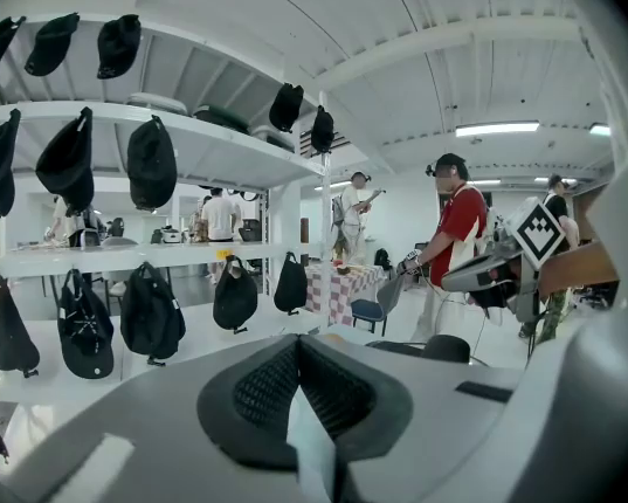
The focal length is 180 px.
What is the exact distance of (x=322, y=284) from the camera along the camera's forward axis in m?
1.016

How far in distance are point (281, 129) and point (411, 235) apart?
404.1 cm

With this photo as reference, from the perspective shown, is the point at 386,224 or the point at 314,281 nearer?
the point at 314,281

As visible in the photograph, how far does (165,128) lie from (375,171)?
4.741m

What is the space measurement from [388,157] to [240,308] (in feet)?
13.716

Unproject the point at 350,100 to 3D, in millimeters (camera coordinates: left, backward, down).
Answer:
(-540, -1949, -2036)

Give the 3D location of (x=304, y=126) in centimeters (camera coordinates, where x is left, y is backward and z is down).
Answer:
(16.9, -381.3, -307.0)

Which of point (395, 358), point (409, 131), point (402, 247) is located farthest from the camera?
point (402, 247)

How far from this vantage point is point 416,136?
269.8 centimetres

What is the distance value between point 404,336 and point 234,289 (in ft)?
6.628

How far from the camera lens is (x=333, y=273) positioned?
1.467m

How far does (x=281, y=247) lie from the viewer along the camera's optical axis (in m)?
0.722

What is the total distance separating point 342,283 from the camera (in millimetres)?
1317

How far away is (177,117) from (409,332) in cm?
257.1

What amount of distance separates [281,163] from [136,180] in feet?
1.974

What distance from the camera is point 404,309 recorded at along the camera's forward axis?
257.3cm

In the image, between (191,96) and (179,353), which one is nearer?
(179,353)

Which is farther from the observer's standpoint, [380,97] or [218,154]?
[380,97]

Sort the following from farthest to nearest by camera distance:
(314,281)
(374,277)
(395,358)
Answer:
(374,277), (314,281), (395,358)

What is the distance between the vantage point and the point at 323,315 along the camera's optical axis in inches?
39.92

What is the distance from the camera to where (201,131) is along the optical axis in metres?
0.433

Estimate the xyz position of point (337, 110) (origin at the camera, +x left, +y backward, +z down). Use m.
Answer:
(-0.358, -2.016, -1.896)

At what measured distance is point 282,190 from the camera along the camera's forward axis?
1.244 metres
